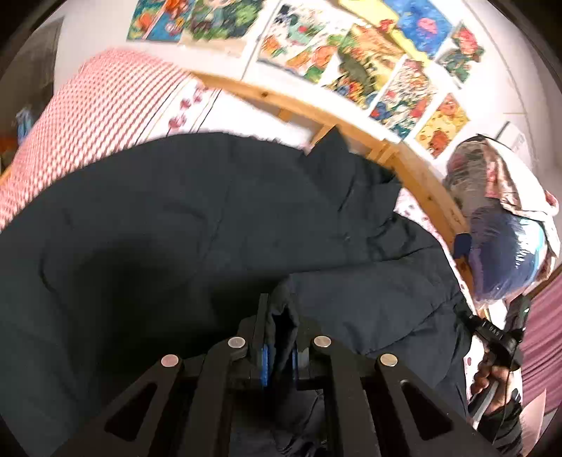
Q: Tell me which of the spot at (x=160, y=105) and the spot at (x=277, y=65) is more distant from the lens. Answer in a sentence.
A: That's the spot at (x=277, y=65).
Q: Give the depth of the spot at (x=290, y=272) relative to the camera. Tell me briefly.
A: Approximately 21.2 centimeters.
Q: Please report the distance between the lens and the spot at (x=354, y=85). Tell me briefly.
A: 67.7 centimeters or so.
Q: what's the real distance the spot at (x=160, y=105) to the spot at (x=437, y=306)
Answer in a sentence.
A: The distance is about 49.7 centimeters.
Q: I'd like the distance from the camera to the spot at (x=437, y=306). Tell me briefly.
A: 26.5 centimeters.
